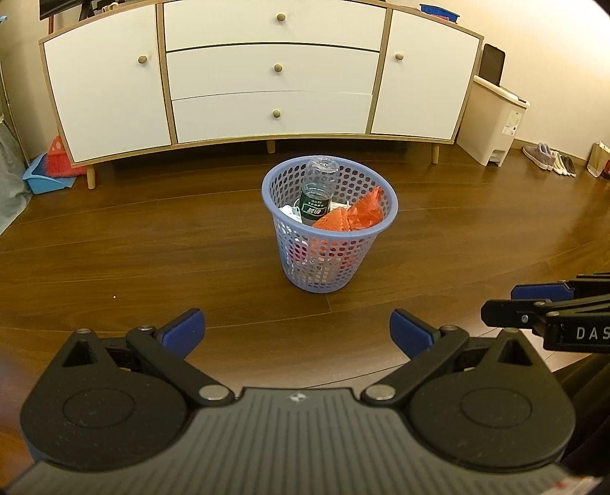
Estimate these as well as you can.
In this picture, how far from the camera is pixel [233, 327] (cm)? 50.2
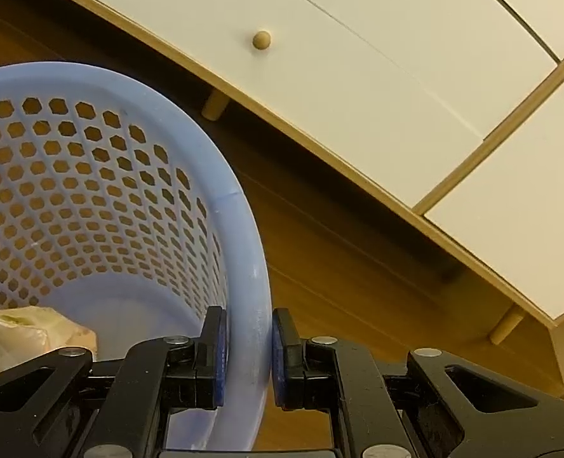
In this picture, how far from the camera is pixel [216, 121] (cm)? 73.4
